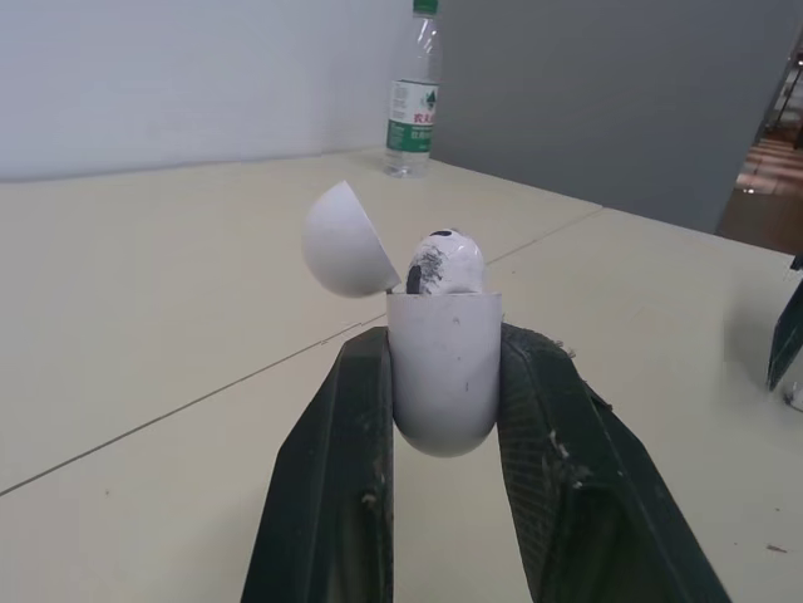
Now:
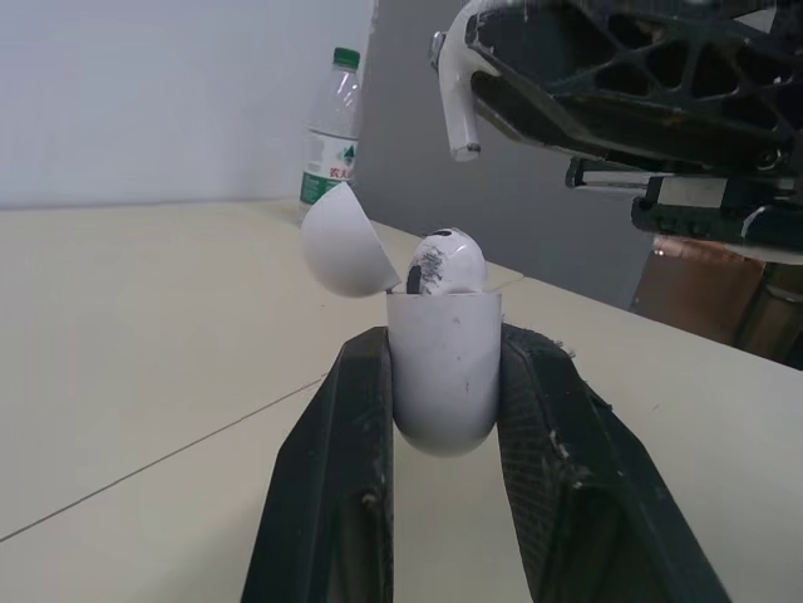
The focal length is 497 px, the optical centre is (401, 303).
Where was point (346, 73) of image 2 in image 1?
[426, 19]
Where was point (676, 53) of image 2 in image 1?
moved
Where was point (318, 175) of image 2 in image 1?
[402, 122]
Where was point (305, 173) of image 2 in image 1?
[390, 121]
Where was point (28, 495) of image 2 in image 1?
[234, 361]
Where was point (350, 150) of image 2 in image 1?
[432, 95]
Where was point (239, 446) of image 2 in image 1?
hidden
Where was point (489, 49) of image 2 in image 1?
out of view
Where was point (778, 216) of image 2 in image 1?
out of view
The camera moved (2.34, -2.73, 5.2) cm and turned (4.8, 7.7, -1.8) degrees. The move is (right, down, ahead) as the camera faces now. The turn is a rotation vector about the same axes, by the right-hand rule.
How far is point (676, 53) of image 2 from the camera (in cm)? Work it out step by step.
In image 1: it moved, so can't triangulate
Depth ≈ 7.2 cm
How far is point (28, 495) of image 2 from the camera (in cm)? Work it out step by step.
In image 1: (234, 361)
Lens distortion: small
Without the rotation = (234, 361) rotated by (-4.8, -7.7, 1.8) degrees = (150, 402)
Disparity in x = 150 - 28 = 122 px
Pixels from centre = 150 - 401 = -251 px
Depth = (focal length * move right - pixels from centre * move ahead) / disparity = (497 * 2.34 - (-251) * 5.2) / 122 = (1162.98 - (-1305.2)) / 122 = 2468.18 / 122 = 20.2 cm
